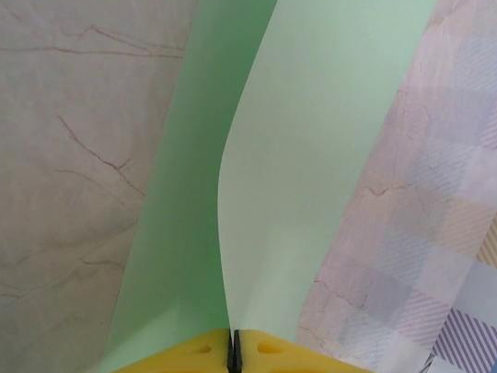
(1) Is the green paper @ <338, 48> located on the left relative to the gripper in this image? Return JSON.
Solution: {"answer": false}
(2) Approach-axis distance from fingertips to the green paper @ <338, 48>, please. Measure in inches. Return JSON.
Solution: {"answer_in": 2.2}
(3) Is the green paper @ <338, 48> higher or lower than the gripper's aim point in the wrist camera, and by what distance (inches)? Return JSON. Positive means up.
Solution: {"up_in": 2.7}
